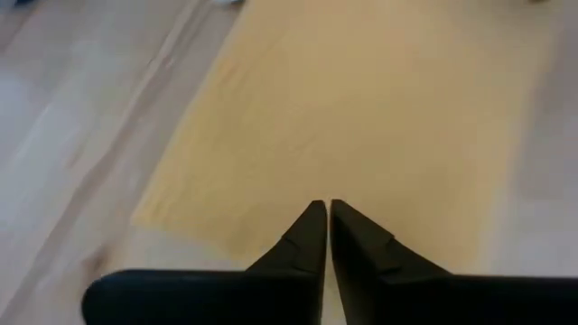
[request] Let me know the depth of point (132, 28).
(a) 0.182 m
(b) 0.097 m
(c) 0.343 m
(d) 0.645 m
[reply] a
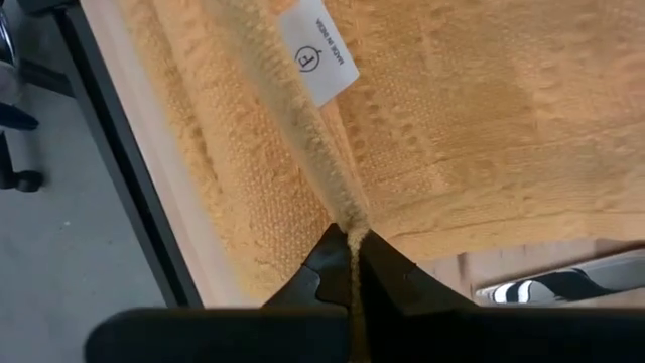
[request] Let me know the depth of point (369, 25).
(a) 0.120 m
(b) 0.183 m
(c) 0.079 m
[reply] a
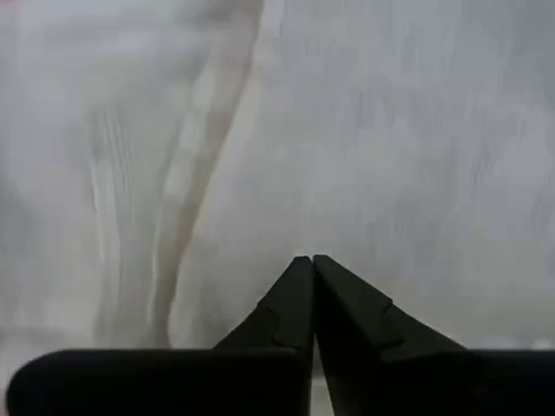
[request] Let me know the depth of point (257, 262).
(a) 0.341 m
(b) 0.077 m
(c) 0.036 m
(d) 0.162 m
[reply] d
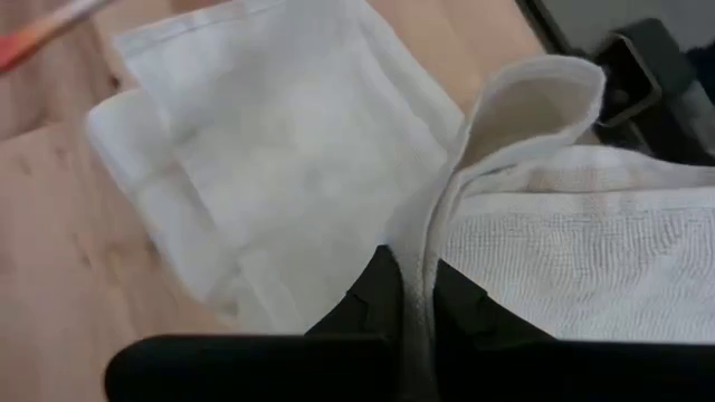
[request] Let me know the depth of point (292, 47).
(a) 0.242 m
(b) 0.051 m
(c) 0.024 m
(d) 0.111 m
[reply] a
